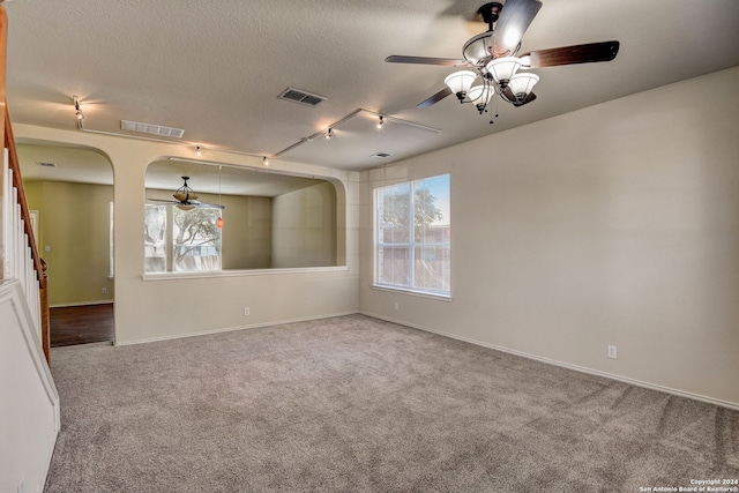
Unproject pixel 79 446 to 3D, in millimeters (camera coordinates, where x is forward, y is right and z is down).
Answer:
(2248, -1796, 1236)

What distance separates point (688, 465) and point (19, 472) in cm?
335

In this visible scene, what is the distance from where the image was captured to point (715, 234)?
9.27 feet

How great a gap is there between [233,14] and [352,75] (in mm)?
989

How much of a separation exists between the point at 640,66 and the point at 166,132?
4.63 metres

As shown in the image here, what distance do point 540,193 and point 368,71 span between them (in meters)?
2.30

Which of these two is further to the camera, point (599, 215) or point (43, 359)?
point (599, 215)

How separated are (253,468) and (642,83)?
402 centimetres

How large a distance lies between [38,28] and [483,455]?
3717 mm

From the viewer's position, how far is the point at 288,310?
584 cm

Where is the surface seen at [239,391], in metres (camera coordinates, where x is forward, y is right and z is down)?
(3.10, -1.11, 1.24)

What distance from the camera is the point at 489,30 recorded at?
2.09 meters

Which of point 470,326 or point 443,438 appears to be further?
point 470,326

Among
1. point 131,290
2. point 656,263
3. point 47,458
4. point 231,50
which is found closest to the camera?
point 47,458

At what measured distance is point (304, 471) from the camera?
202 cm

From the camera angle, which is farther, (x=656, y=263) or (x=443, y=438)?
(x=656, y=263)

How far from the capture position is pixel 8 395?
153 cm

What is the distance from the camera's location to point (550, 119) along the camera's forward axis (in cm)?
380

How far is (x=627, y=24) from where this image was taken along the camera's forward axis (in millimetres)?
2197

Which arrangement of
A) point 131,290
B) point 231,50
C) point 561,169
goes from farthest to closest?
point 131,290, point 561,169, point 231,50

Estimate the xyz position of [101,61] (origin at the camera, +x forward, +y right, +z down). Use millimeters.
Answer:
(2615, -1932, -1330)

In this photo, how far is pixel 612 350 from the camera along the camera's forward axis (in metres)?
3.37

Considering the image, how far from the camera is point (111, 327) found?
5.67m
